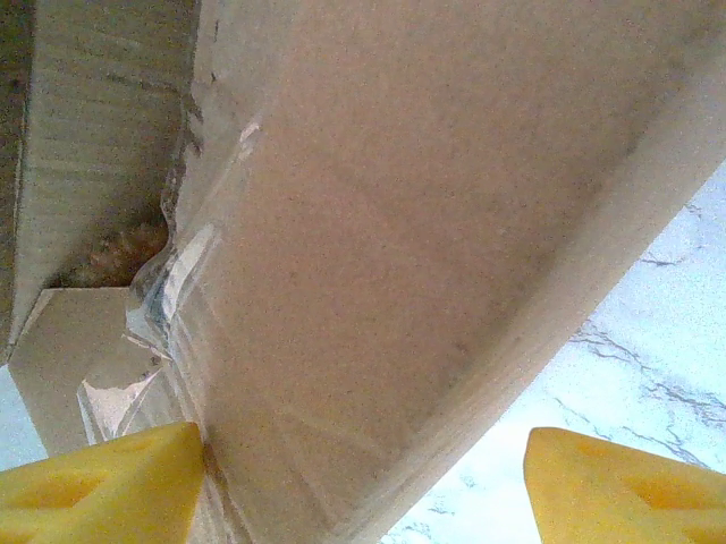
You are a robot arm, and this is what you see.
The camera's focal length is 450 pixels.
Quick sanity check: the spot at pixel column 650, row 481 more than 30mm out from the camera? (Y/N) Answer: Y
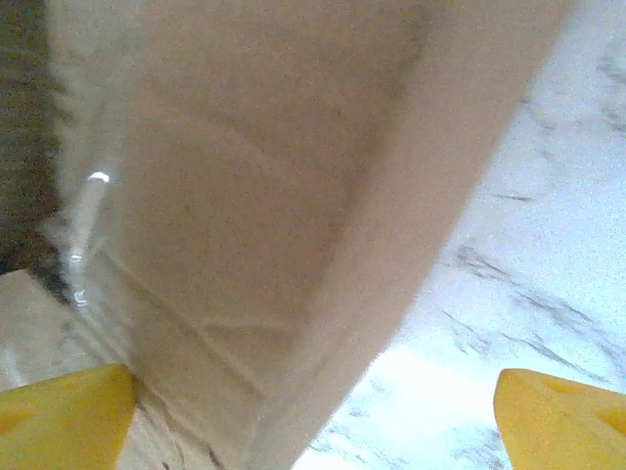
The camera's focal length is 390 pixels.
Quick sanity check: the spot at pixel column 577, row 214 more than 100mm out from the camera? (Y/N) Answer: Y
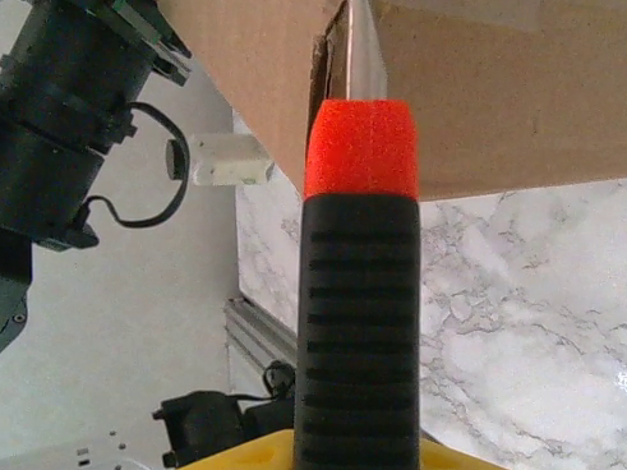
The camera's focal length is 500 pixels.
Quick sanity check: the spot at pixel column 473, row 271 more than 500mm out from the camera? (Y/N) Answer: N
